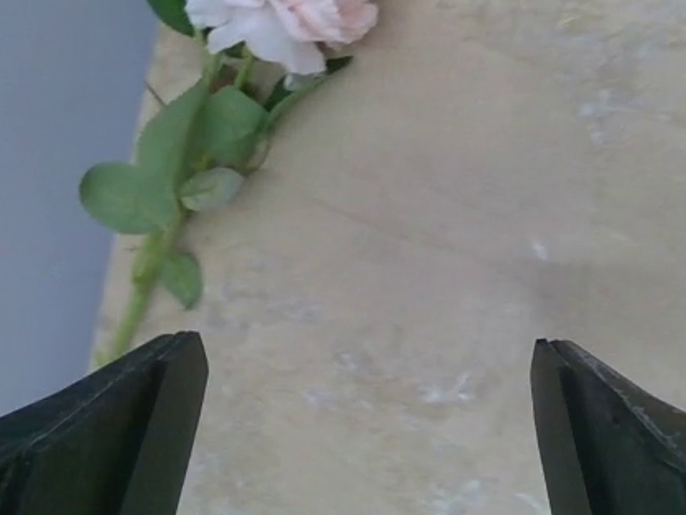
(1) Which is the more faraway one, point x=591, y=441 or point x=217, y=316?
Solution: point x=217, y=316
